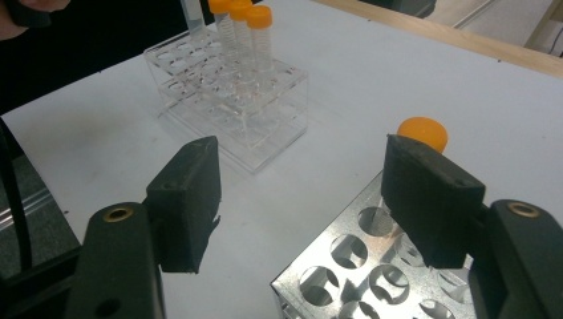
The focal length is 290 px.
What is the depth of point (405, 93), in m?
0.346
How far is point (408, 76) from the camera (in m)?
0.368
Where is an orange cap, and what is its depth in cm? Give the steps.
Position in the image: (421, 129)
Edge pixels: (404, 122), (446, 140)
Apparent size = sqrt((446 - 404)**2 + (140 - 122)**2) = 46 px
Actual size ~ 1.9 cm
Distance = focal length * actual size / apparent size = 290 * 1.9 / 46 = 12.0 cm
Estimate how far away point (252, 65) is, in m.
0.267
